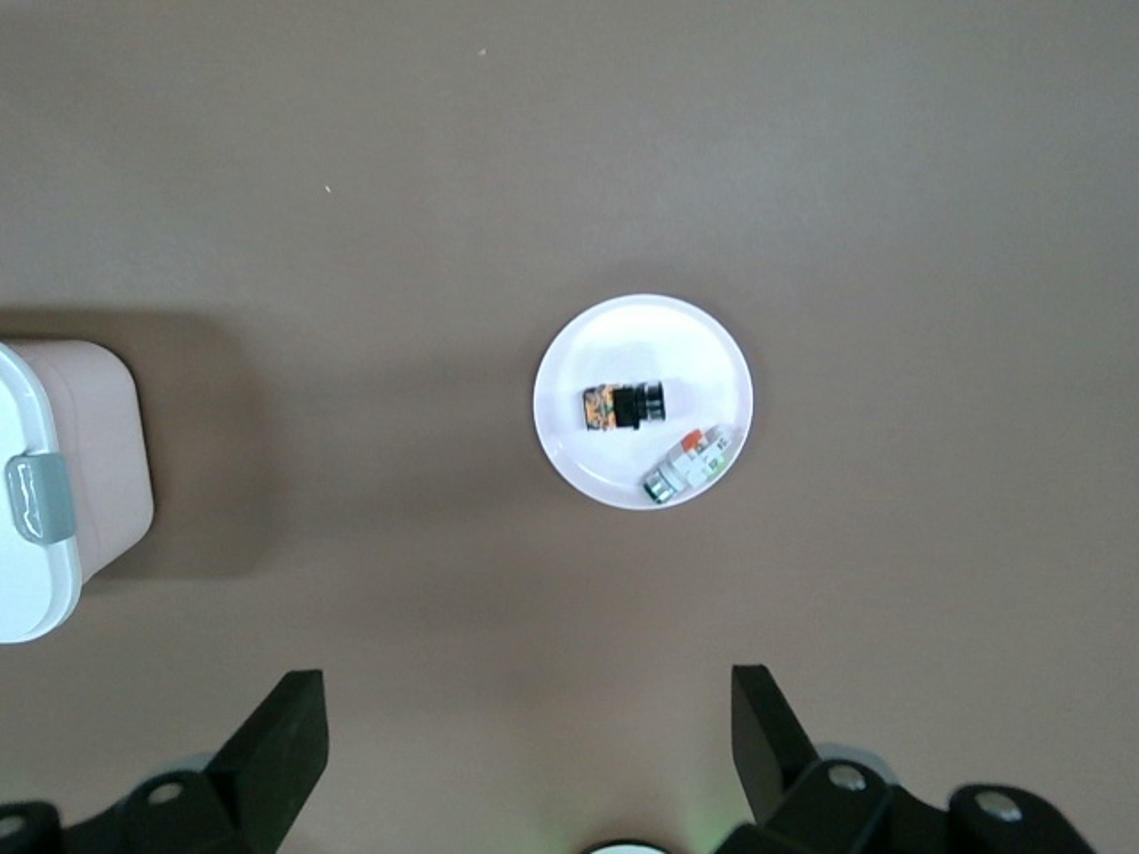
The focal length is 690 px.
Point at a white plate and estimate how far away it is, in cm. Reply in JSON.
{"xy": [625, 340], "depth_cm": 58.2}
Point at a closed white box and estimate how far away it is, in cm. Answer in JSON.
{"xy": [45, 490], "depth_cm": 47.9}
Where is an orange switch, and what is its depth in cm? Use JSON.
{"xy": [625, 406], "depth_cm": 57.5}
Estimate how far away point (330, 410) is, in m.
0.618
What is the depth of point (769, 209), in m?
0.557
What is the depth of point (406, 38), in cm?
54.2
